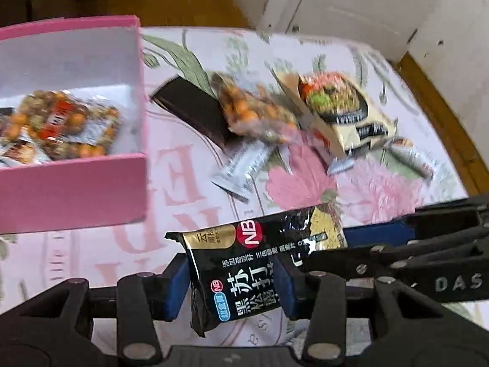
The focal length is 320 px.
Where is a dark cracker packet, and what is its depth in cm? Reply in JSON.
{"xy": [231, 258], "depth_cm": 16.1}
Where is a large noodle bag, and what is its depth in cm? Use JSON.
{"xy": [343, 106], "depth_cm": 38.7}
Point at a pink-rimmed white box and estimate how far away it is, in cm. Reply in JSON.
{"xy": [83, 56], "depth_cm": 32.9}
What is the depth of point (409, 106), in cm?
55.2
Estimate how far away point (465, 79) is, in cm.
127.5
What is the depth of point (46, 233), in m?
0.272
